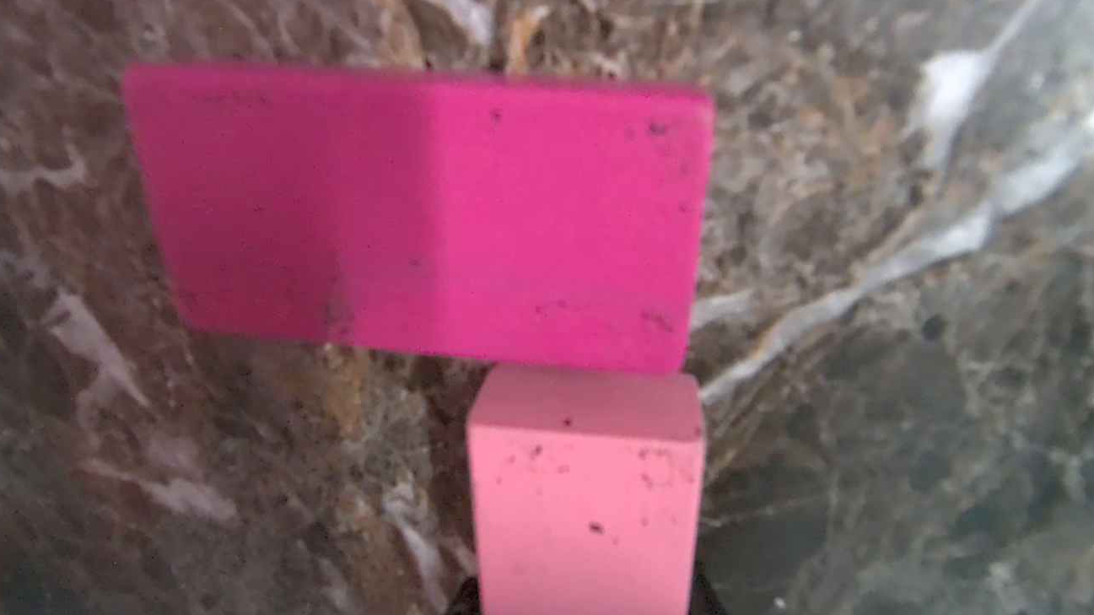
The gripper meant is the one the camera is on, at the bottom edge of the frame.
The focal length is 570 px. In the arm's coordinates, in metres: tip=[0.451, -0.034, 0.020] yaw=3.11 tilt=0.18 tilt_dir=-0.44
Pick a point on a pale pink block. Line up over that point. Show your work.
Pale pink block: pixel (581, 493)
Going straight down, the gripper lands at: (583, 604)
Gap right in the image ≈ 0.002 m
Gap up in the image ≈ 0.034 m
Image right, in the arm's axes = (cos(yaw), sin(yaw)) = (cos(3.11), sin(3.11)) = (-1.000, 0.032)
Image up, in the arm's axes = (-sin(yaw), cos(yaw)) = (-0.032, -1.000)
Move = gap right * image right + gap up * image up = 0.002 * (-1.000, 0.032) + 0.034 * (-0.032, -1.000) = (-0.003, -0.034) m
Goal = tip + move = (0.451, -0.034) + (-0.003, -0.034) = (0.448, -0.068) m
Distance to move = sqrt((-0.003)^2 + (-0.034)^2) = 0.034 m
Already lined up (within 0.02 m)? 0.034 >= 0.02, so no
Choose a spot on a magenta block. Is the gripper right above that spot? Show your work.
Magenta block: pixel (428, 213)
Going straight down, the gripper lands at: (583, 604)
Gap right in the image ≈ -0.014 m
Gap up in the image ≈ 0.067 m
Image right, in the arm's axes = (cos(yaw), sin(yaw)) = (cos(3.11), sin(3.11)) = (-1.000, 0.032)
Image up, in the arm's axes = (-sin(yaw), cos(yaw)) = (-0.032, -1.000)
Move = gap right * image right + gap up * image up = -0.014 * (-1.000, 0.032) + 0.067 * (-0.032, -1.000) = (0.012, -0.067) m
Goal = tip + move = (0.451, -0.034) + (0.012, -0.067) = (0.463, -0.101) m
Distance to move = sqrt(0.012^2 + (-0.067)^2) = 0.068 m
Lined up (within 0.02 m)? 0.068 >= 0.02, so no
